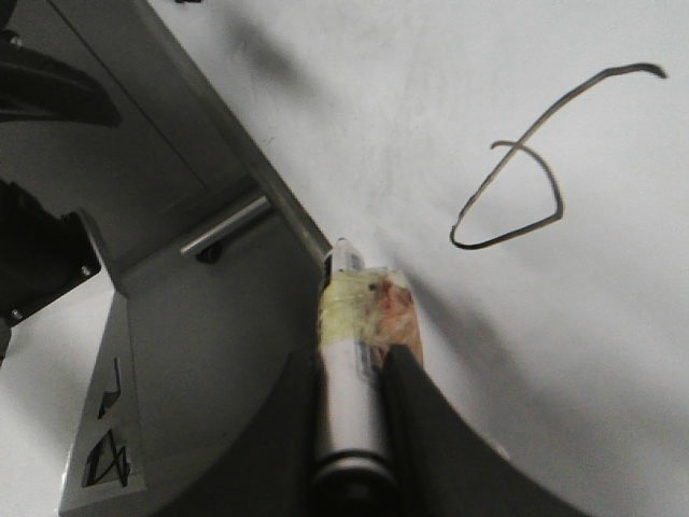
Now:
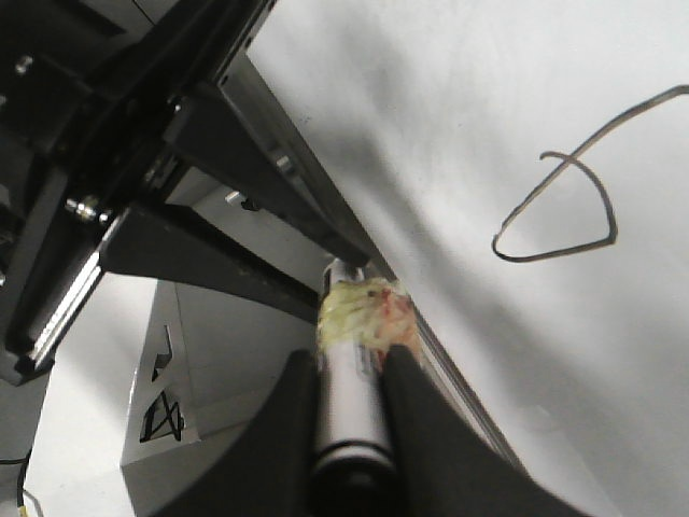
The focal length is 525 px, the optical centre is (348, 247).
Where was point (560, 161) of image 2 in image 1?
[508, 148]
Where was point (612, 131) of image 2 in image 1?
[553, 117]
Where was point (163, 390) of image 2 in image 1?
[110, 429]
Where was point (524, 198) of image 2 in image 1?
[478, 187]
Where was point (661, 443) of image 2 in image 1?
[614, 404]
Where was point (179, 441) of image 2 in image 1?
[125, 487]
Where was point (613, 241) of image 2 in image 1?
[560, 216]
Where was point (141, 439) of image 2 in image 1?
[83, 485]
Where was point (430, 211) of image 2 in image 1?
[390, 212]
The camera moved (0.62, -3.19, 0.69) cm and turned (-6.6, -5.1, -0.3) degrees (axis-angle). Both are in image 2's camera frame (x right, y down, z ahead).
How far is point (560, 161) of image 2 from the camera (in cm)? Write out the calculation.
Match in image 1: (508, 148)
Lens distortion: small
Corrected for the turn = (508, 148) rotated by (6.6, 5.1, 0.3) degrees = (567, 80)
Parallax in y = 80 - 161 = -81 px
Pixels from centre = 80 - 247 = -167 px
Depth = (focal length * move down - pixels from centre * move ahead) / parallax = (525 * (-3.19) - (-167) * 0.69) / (-81) = (-1674.75 - (-115.23)) / (-81) = -1559.52 / (-81) = 19.3 cm
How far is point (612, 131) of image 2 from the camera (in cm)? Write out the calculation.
Match in image 1: (553, 117)
Lens distortion: small
Corrected for the turn = (553, 117) rotated by (6.6, 5.1, 0.3) degrees = (619, 45)
Parallax in y = 45 - 131 = -86 px
Pixels from centre = 45 - 247 = -202 px
Depth = (focal length * move down - pixels from centre * move ahead) / parallax = (525 * (-3.19) - (-202) * 0.69) / (-86) = (-1674.75 - (-139.38)) / (-86) = -1535.37 / (-86) = 17.9 cm
